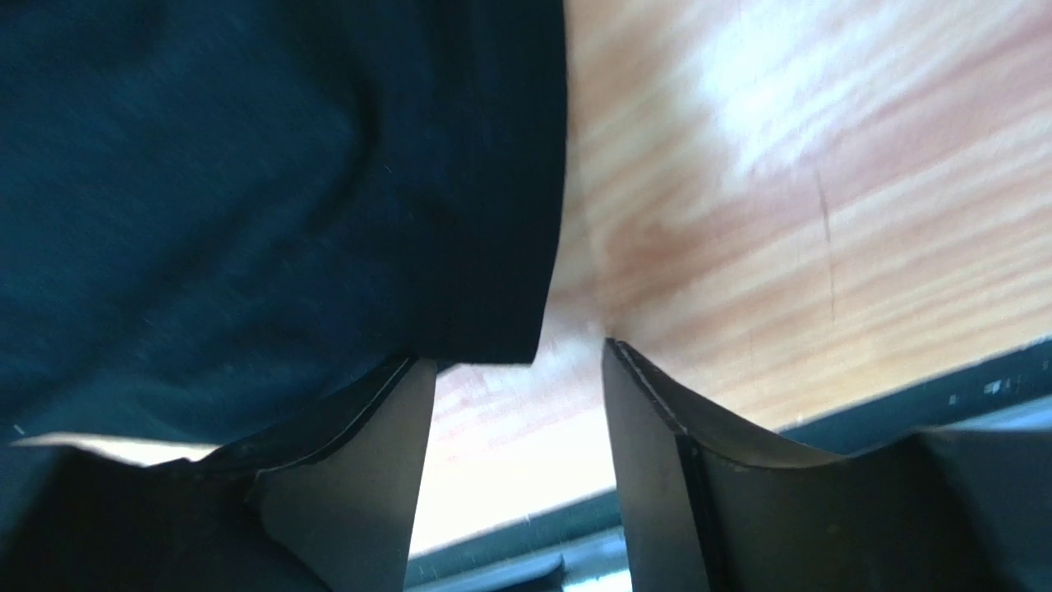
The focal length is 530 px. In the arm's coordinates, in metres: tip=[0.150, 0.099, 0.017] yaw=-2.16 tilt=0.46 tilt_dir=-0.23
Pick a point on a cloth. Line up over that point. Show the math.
Cloth: pixel (283, 161)
Where the gripper would land: (521, 341)
Error right in the picture ≈ -0.062 m
Error up in the picture ≈ 0.053 m
Picture right, in the arm's axes = (cos(yaw), sin(yaw)) = (cos(-2.16), sin(-2.16)) = (-0.556, -0.831)
Picture up, in the arm's axes = (-sin(yaw), cos(yaw)) = (0.831, -0.556)
Move = error right * picture right + error up * picture up = -0.062 * (-0.556, -0.831) + 0.053 * (0.831, -0.556) = (0.079, 0.022) m
Goal = tip + move = (0.150, 0.099) + (0.079, 0.022) = (0.229, 0.121) m
Length of the move = sqrt(0.079^2 + 0.022^2) = 0.082 m
Already lined up (within 0.02 m)? 0.082 >= 0.02, so no
